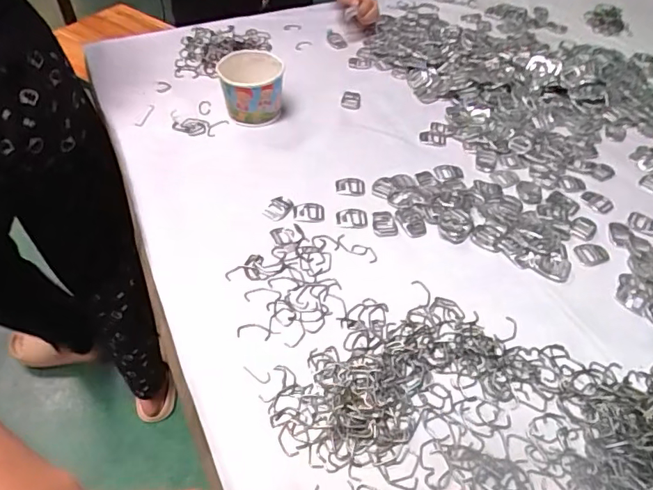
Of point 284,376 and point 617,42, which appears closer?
point 284,376

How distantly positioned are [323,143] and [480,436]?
0.438 metres

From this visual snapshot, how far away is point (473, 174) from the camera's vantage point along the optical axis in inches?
27.03

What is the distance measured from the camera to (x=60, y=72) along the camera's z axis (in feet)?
2.085

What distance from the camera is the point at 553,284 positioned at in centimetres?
56.3

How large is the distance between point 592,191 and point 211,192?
51.4 centimetres

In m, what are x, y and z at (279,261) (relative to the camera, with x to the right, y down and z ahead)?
(-0.054, 0.019, 0.564)

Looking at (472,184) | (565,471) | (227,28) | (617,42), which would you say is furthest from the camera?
(617,42)

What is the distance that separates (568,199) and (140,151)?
581 millimetres

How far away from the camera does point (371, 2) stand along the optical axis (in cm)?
89.1

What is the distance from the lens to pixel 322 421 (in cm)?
44.4

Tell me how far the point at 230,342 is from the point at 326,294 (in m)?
0.115

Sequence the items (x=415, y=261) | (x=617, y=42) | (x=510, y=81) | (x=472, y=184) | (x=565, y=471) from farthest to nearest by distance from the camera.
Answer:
(x=617, y=42) > (x=510, y=81) > (x=472, y=184) > (x=415, y=261) > (x=565, y=471)

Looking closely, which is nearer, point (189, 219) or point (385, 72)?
point (189, 219)

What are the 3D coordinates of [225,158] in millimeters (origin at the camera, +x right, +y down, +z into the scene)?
(-139, -120, 685)

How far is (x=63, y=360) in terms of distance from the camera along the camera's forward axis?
1.237 metres

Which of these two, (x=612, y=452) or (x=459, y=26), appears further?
(x=459, y=26)

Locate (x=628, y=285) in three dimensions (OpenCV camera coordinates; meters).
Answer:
(0.344, 0.046, 0.562)

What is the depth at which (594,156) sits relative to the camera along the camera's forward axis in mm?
729

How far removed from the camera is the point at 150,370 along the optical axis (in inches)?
42.26

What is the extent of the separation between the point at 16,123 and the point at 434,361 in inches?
22.17

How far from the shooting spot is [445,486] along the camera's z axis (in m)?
0.416

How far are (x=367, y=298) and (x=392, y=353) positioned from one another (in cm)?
7.0
